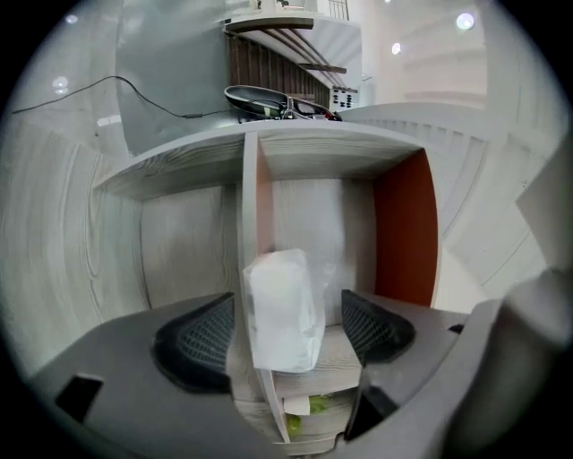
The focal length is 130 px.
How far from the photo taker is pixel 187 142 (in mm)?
107

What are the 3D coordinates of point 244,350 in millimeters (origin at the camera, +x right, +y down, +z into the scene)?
(-99, 280, 236)

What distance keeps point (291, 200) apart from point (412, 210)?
195 mm

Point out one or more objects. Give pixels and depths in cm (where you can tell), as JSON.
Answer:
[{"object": "shelf", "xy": [268, 151], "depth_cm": 14.7}, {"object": "pack", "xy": [285, 308]}]

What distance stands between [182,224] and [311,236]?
26.1 centimetres

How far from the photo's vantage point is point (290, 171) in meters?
0.206

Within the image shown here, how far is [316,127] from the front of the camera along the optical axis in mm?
109

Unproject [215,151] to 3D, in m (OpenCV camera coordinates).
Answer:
(-0.082, -0.087, 0.130)

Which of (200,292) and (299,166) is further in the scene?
(200,292)

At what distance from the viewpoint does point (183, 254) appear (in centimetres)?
23.7

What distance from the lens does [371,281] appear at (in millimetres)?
241

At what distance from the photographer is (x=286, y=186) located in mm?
242

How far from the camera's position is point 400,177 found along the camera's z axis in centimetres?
16.8

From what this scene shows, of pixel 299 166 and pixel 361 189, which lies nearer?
pixel 299 166

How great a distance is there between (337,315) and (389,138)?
0.305m

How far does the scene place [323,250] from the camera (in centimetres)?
24.1

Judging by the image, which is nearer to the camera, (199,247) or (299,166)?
(299,166)

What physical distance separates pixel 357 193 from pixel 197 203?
0.318 metres
